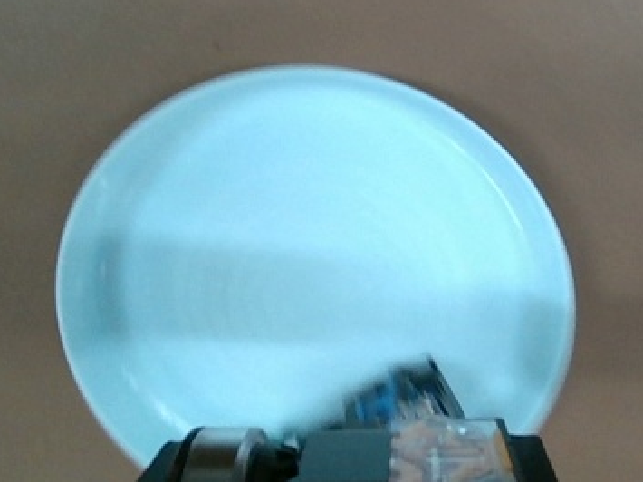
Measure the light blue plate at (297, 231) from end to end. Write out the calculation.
Physical size ≈ 17.8 cm
Edge pixels: (56, 277), (560, 236)
Apparent size = √((560 - 56)² + (277 - 236)²) = 506 px
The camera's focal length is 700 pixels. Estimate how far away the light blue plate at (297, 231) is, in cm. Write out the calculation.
Depth = focal length × physical size / apparent size = 700 × 17.8 / 506 = 24.6 cm
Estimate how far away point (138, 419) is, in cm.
27.1
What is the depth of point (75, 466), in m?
0.295
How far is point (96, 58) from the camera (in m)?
0.242
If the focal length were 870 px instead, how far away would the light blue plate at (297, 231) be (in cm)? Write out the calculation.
Depth = focal length × physical size / apparent size = 870 × 17.8 / 506 = 30.6 cm
